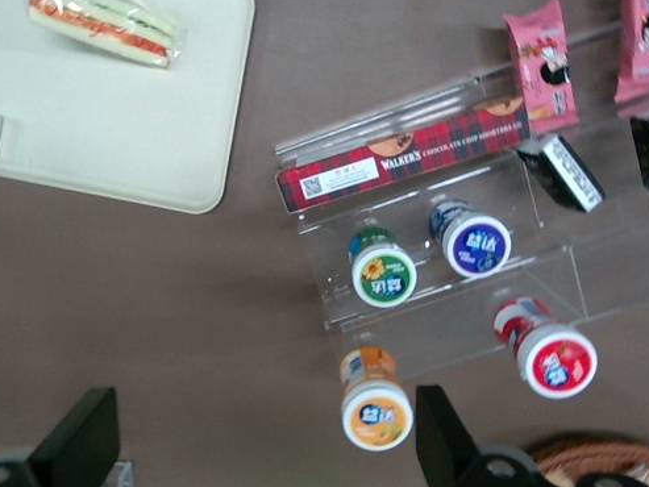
| camera-to-spot at pixel (335, 261) distance | 59 cm |
| farther target (the spot at pixel (103, 292), the spot at pixel (647, 184)) | the spot at pixel (103, 292) |
| viewer distance to the spot at pixel (620, 155) | 58 cm |
| depth at the spot at pixel (203, 269) | 61 cm |
| camera range to the spot at pixel (77, 306) | 62 cm |
| Distance (the spot at pixel (203, 269), the spot at pixel (335, 261)) | 16 cm |
| camera range to the spot at pixel (575, 53) | 55 cm |
